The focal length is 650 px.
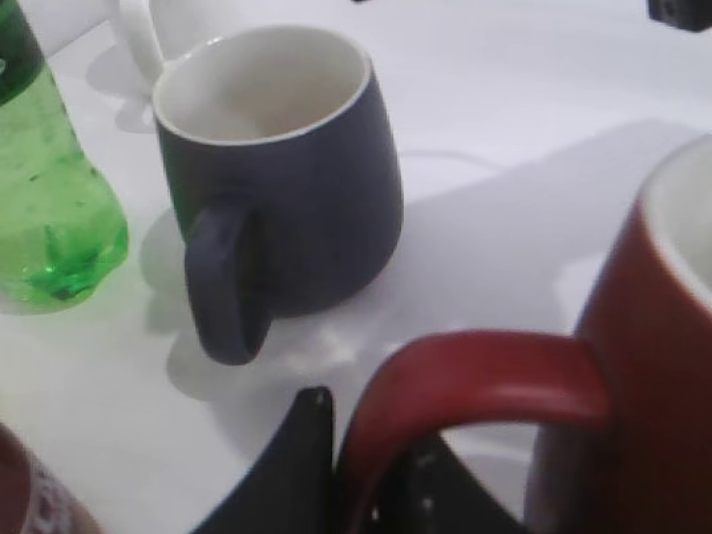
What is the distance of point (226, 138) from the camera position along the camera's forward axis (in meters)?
0.253

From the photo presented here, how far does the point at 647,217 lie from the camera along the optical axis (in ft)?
0.265

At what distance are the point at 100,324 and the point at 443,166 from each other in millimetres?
167

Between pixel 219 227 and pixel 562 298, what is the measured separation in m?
0.131

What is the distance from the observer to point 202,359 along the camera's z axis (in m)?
0.245

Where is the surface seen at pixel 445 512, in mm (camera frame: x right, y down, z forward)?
(11, 29, 79)

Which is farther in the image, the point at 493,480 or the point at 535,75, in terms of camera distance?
the point at 535,75

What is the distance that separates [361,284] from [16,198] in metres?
0.129

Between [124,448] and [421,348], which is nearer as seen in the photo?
[421,348]

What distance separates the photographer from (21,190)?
9.20 inches

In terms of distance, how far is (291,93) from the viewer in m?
0.252

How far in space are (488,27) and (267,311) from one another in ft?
0.829

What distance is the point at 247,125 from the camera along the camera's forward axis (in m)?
0.258

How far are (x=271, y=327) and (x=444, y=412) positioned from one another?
0.178 m

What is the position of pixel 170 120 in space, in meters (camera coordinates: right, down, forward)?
(-0.063, -0.050, 0.221)

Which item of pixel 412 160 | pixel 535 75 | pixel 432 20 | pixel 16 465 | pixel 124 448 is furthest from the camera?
pixel 432 20

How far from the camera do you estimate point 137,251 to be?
0.290 m

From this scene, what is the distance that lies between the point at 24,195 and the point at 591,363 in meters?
0.217

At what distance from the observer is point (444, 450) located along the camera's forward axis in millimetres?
94

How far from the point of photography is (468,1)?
1.367 feet

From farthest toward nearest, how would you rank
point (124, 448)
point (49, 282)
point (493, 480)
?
point (49, 282) → point (124, 448) → point (493, 480)

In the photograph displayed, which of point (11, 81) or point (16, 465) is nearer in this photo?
point (16, 465)

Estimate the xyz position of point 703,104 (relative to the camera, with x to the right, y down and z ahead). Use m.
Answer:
(0.166, -0.078, 0.318)
